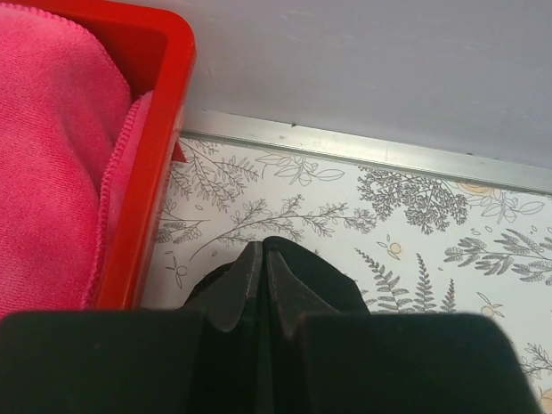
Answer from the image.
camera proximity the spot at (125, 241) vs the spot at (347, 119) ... The spot at (125, 241)
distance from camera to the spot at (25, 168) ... 160 millimeters
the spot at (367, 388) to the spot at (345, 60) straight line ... 205 millimeters
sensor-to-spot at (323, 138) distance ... 269 millimeters
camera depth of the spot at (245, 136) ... 263 millimeters
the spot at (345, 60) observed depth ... 205 millimeters
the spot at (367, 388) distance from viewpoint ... 30 millimeters
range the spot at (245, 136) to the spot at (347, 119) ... 77 millimeters
